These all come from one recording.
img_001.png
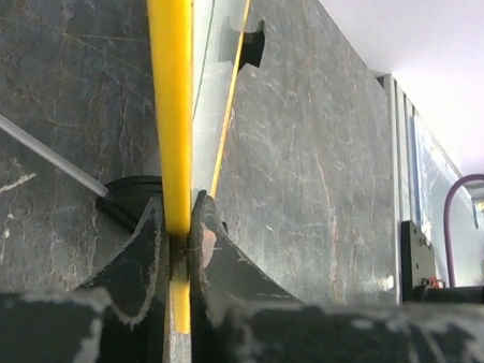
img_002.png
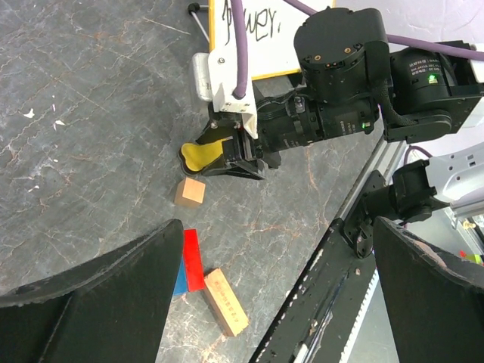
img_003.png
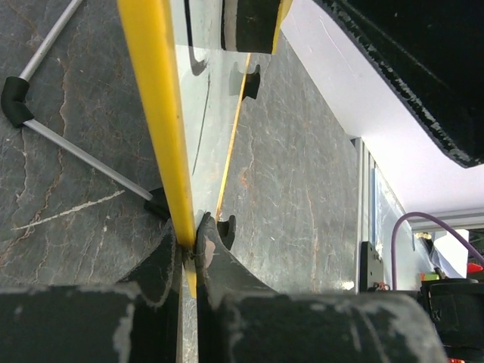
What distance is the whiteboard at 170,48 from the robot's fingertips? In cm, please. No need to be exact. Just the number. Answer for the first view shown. 9
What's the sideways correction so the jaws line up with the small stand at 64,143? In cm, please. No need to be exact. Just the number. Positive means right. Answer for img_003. -7
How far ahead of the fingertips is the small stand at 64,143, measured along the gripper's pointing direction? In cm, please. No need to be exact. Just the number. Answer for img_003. 5
